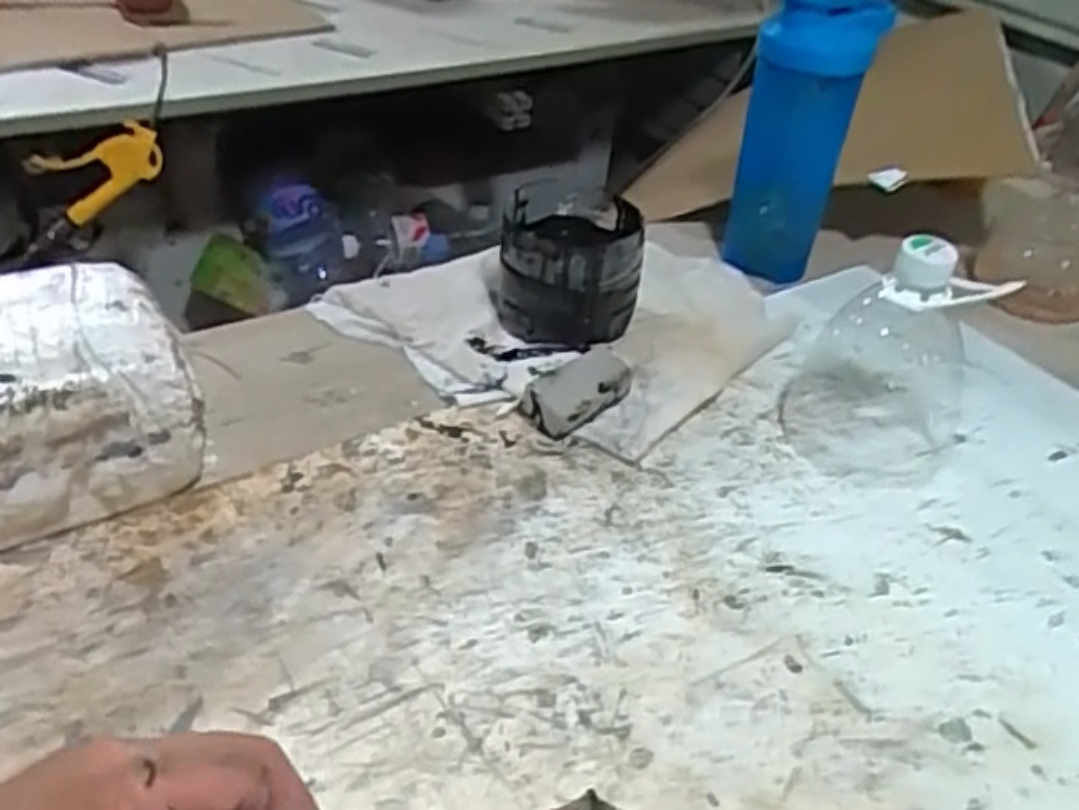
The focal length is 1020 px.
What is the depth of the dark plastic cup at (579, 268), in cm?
74.4
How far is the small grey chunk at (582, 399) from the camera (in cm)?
67.1
